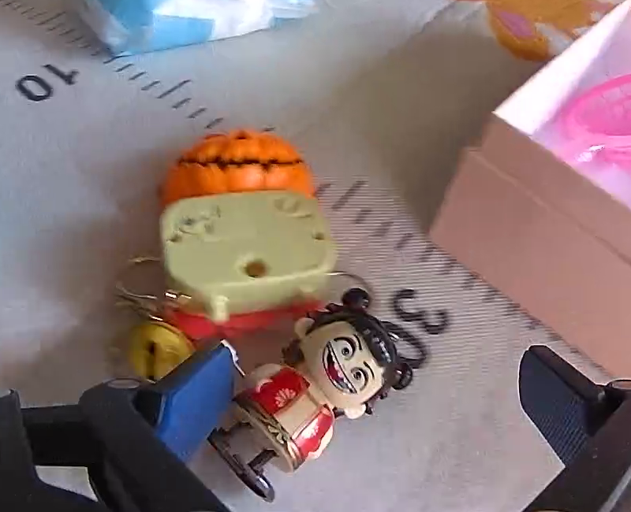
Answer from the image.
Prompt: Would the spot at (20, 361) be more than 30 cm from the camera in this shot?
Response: No.

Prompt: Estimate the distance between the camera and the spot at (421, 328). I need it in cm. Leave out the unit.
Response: 21.2

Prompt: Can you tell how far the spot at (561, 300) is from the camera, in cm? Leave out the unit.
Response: 20.3

